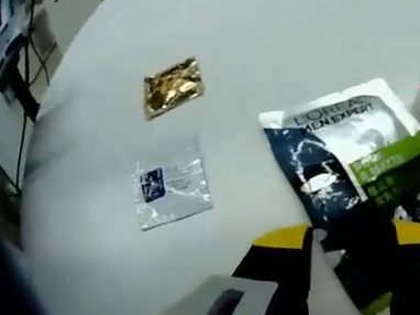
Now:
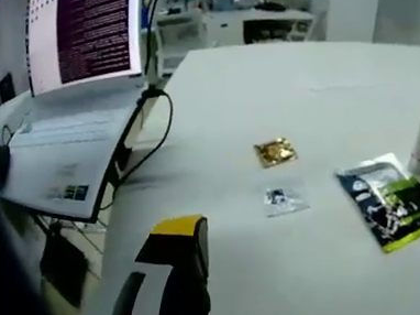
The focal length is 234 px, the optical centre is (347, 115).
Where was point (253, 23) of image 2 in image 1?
out of view
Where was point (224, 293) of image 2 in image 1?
out of view
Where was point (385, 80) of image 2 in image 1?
out of view
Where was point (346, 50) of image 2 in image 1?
out of view
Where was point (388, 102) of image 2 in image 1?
out of view
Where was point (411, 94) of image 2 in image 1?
out of view
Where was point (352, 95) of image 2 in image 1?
out of view
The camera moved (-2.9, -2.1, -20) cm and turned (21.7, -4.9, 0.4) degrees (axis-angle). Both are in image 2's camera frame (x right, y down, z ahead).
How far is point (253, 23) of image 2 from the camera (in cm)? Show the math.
Match in image 1: out of view, so can't triangulate
Depth ~ 286.2 cm
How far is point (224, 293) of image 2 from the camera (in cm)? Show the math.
Match in image 1: out of view, so can't triangulate
Depth ~ 16.7 cm
